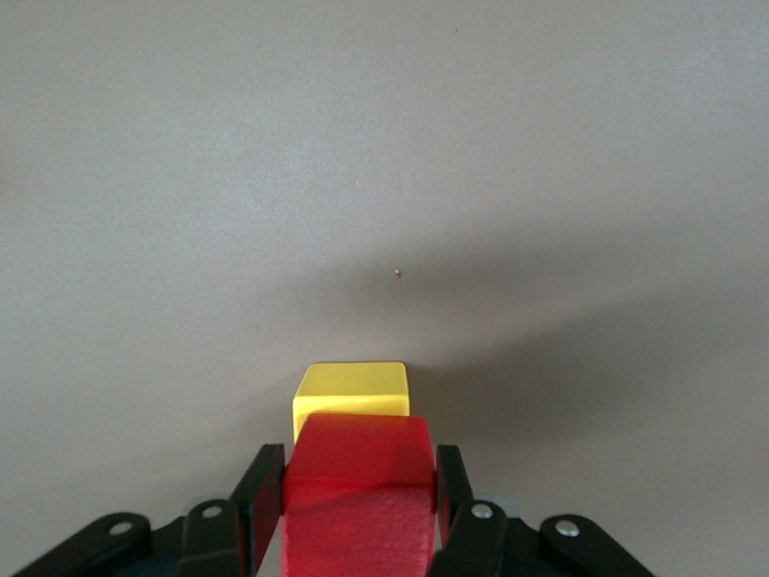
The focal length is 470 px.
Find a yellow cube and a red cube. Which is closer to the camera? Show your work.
Yellow cube: at (352, 388), depth ~ 20.4 cm
Red cube: at (361, 493), depth ~ 14.5 cm
Comparison: 14.5 < 20.4
Closer: red cube
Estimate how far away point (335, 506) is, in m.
0.14
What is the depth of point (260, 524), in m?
0.13
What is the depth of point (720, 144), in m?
0.23
